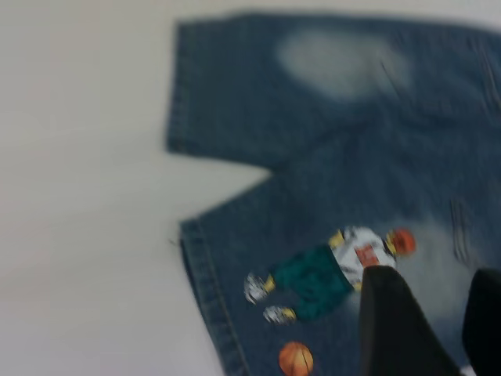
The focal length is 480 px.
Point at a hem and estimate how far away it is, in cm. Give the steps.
Position in the image: (200, 270)
Edges: (198, 305), (223, 296)
Span in the image = √((223 - 198)² + (305 - 296)²) = 27 px
Physical span ≈ 2.3 cm
Depth = focal length × physical span / span in the image = 480 × 2.3 / 27 = 40.9 cm
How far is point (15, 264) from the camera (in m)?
0.419
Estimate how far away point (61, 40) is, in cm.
54.8
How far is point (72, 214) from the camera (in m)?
0.447
